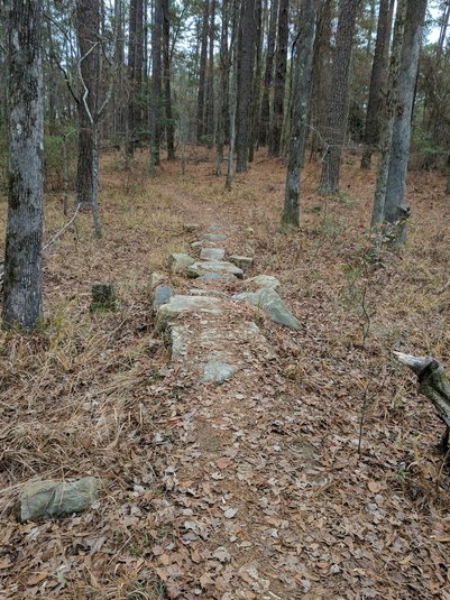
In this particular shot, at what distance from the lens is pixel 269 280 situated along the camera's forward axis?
20.3ft

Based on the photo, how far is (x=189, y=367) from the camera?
376 cm

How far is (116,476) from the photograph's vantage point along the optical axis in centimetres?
273

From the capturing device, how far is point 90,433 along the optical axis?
3052 mm

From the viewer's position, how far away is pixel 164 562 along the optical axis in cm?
217

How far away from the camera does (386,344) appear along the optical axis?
4855 millimetres

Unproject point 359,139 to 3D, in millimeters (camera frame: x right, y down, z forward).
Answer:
(6216, -7414, 19054)

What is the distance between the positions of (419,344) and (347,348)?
2.98 feet

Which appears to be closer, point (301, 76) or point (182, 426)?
point (182, 426)

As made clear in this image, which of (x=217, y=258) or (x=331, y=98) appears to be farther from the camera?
(x=331, y=98)

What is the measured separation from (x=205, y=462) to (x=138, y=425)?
2.14 ft

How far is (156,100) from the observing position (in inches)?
602

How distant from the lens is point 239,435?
3099 mm

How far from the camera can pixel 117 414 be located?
327 cm

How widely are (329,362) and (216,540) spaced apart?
8.12 ft

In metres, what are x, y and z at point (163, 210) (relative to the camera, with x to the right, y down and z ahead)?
(-1.63, -2.38, 11.00)

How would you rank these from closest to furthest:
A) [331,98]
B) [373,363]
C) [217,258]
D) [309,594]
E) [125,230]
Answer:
[309,594]
[373,363]
[217,258]
[125,230]
[331,98]

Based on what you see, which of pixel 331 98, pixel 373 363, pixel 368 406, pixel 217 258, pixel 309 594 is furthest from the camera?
pixel 331 98

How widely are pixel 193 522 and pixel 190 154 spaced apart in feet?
68.8

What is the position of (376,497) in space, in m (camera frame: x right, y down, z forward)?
(1.01, 1.31, 2.81)

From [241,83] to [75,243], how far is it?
39.1ft

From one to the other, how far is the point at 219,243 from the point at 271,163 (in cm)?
1154

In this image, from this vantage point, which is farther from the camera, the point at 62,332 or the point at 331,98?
the point at 331,98
